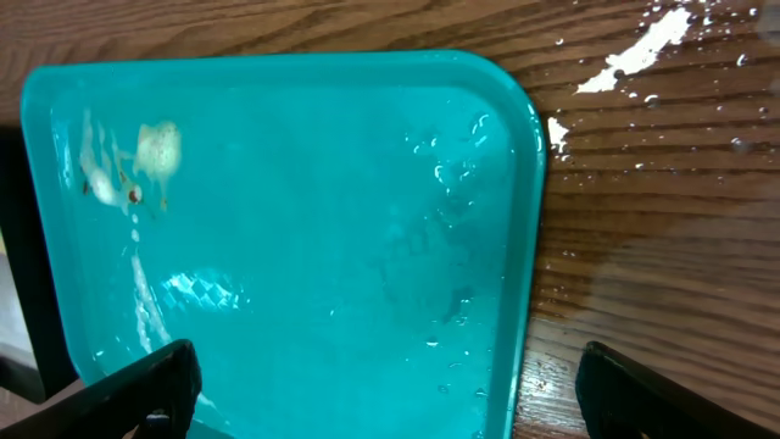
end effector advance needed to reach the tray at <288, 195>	15 centimeters
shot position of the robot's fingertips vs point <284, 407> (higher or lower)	higher
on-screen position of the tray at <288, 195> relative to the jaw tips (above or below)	above
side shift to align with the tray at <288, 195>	left: 6 centimeters
